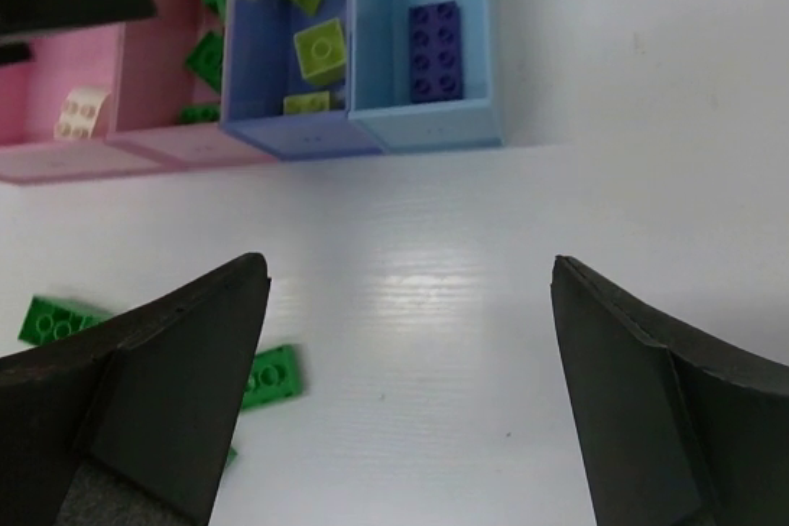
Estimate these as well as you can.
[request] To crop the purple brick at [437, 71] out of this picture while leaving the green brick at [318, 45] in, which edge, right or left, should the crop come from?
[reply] Right.
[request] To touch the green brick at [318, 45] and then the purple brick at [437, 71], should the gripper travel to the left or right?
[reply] Right.
